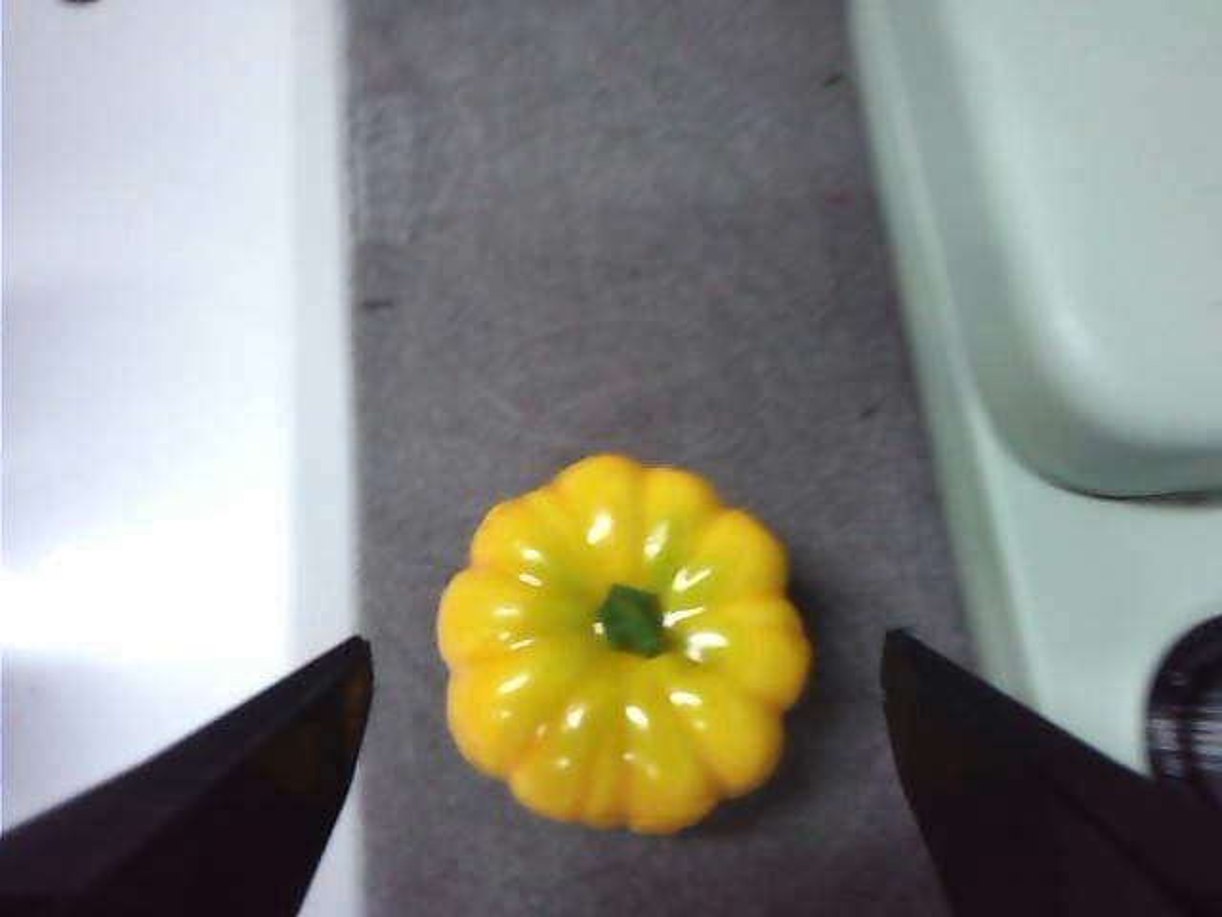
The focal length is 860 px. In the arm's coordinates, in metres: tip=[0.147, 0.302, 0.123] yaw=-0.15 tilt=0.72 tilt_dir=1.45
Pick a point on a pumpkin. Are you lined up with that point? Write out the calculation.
Pumpkin: at (625, 640)
Where the gripper would land if lowered straight down: (633, 682)
Offset right in the picture ≈ -0.001 m
Offset up in the picture ≈ 0.007 m
Picture right, in the arm's axes = (cos(yaw), sin(yaw)) = (cos(-0.15), sin(-0.15)) = (0.989, -0.149)
Picture up, in the arm's axes = (-sin(yaw), cos(yaw)) = (0.149, 0.989)
Move = offset right · picture right + offset up · picture up = -0.001 · (0.989, -0.149) + 0.007 · (0.149, 0.989) = (0.000, 0.007) m
New position = tip + move = (0.147, 0.302) + (0.000, 0.007) = (0.147, 0.309) m
Distance to move = √(0.000² + 0.007²) = 0.007 m
Lined up (within 0.02 m)? 0.007 < 0.02, so yes
